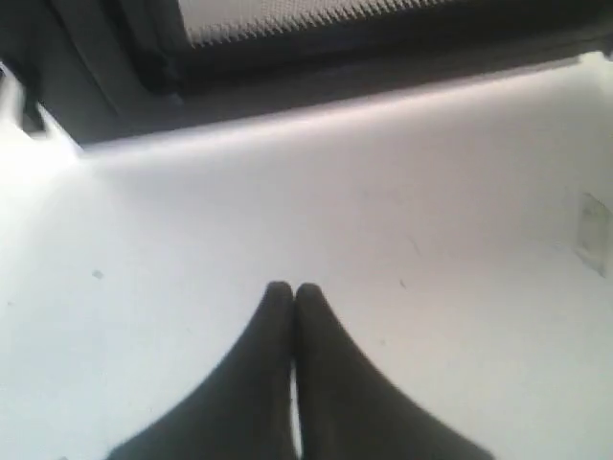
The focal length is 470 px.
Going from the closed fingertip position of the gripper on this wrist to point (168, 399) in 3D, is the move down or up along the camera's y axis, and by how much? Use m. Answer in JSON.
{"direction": "down", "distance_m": 0.064}

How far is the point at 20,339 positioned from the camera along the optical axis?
9.67 inches

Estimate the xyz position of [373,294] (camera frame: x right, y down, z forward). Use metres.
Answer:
(0.038, 0.048, 0.261)

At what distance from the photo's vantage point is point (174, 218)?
27.2cm

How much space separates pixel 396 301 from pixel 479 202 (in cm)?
8.0

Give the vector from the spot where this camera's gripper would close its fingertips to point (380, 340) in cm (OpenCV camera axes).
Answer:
(4.1, 3.9, 13.3)

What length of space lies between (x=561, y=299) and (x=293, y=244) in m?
0.15

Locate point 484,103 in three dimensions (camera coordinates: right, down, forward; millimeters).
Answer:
(116, -68, 308)

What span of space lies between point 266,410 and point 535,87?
0.31 meters

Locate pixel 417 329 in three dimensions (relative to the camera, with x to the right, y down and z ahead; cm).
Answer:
(6.1, 6.5, 25.7)

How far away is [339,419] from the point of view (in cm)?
6.8

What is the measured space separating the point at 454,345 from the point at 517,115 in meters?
0.15

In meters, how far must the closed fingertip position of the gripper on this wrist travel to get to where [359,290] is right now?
0.14

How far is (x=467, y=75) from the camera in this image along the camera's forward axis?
1.014ft

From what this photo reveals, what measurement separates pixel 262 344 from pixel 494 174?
239 mm

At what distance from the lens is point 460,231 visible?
0.908 ft

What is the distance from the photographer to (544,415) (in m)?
0.25

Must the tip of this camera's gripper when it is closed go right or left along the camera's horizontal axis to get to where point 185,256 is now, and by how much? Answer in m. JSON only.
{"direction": "left", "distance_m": 0.067}

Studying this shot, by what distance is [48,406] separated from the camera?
9.27 inches

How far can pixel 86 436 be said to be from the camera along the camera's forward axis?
231 mm

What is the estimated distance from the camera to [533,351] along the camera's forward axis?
257mm

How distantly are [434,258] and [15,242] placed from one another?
0.23 meters
